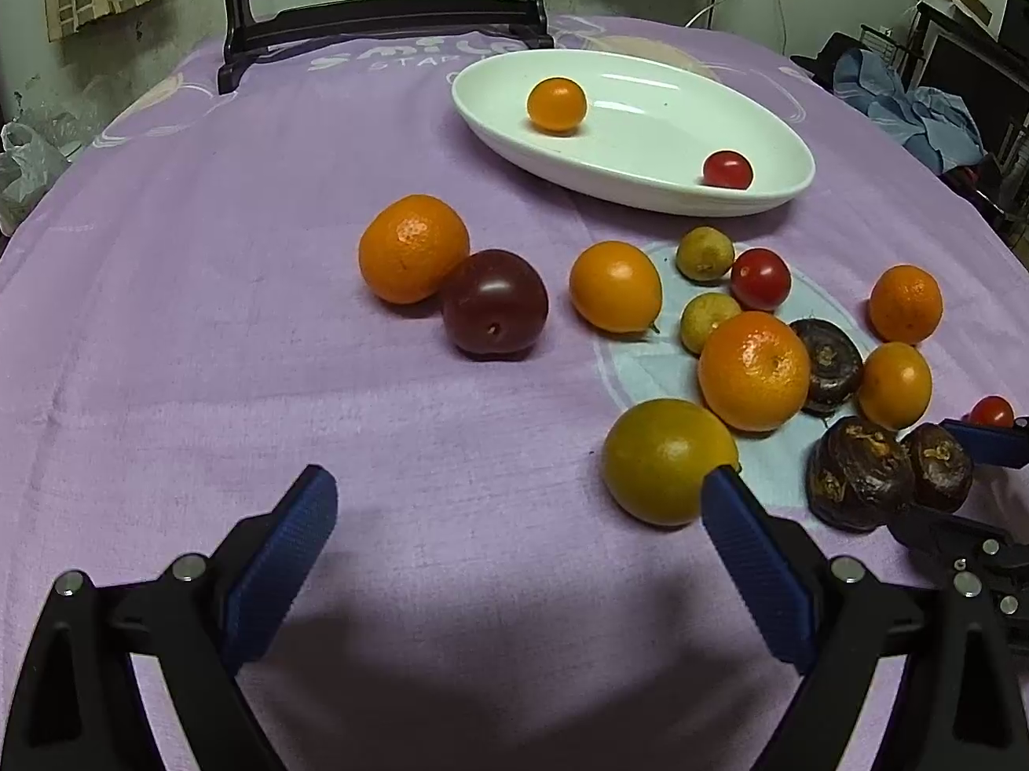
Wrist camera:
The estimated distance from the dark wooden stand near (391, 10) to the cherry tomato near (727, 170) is forty-two centimetres.
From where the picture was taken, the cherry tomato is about twenty-five centimetres away.
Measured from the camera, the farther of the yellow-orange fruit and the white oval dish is the white oval dish.
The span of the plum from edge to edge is four centimetres.
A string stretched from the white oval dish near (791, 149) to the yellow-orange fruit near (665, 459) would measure twenty-nine centimetres.
